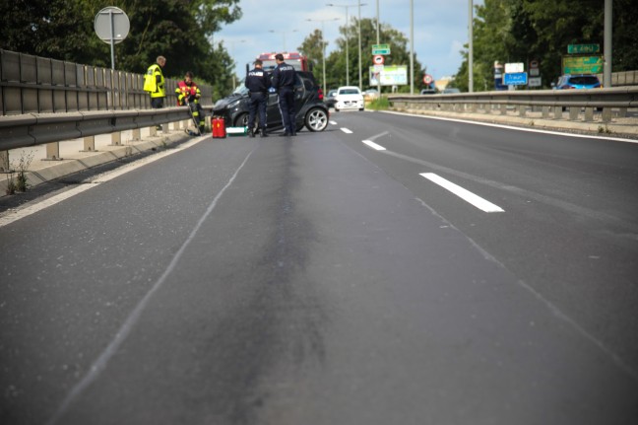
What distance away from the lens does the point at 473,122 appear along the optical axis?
2658cm

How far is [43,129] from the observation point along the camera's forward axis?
35.1ft

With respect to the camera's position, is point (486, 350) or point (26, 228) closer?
point (486, 350)

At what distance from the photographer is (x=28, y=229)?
23.0 feet

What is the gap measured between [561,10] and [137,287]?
50675 millimetres

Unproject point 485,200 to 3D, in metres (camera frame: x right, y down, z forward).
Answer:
(1.53, -0.11, 7.95)

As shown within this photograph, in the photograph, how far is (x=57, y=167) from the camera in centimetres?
1147

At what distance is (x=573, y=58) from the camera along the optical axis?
47219 millimetres

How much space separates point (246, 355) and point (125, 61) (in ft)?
200

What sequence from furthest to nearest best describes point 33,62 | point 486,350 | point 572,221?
point 33,62 → point 572,221 → point 486,350

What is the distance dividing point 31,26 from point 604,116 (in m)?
40.3

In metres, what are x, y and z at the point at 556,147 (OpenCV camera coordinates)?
(3.96, -1.08, 14.42)

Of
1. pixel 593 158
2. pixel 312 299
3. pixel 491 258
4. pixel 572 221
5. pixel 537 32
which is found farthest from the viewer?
pixel 537 32

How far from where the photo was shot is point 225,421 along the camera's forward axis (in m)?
2.82

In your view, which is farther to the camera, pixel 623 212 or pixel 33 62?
pixel 33 62

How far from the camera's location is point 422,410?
288 centimetres

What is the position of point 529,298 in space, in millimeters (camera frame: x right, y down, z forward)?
(1048, 427, 4316)

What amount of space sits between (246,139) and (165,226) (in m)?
13.7

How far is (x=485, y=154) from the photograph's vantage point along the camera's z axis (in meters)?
13.6

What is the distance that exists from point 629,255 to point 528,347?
2.12 m

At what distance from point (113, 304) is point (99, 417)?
5.07 feet

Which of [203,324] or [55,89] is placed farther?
[55,89]

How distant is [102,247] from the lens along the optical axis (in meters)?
6.00
